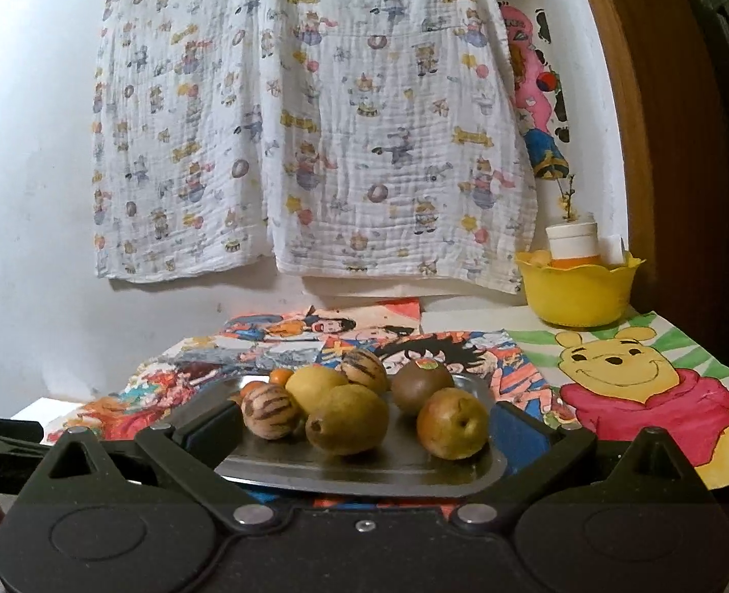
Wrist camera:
Distance (the dark metal tray at (362, 466), the yellow bowl at (579, 287)) (inches):
14.8
the stickered kiwi at (422, 385) z distance from camera (inches):
12.3
farthest of the spot at (478, 420) and the spot at (330, 134):
spot at (330, 134)
more distant: the patterned white cloth at (306, 129) or the dark metal tray at (362, 466):
patterned white cloth
camera-to-yellow bowl at (579, 287) distance (inches):
17.9
the spot at (178, 379) distance to camera (inches):
17.3
the patterned white cloth at (306, 129) / the spot at (525, 337) distance (inches):
19.5
z offset the spot at (496, 255) from the spot at (70, 519) (inches):
22.9
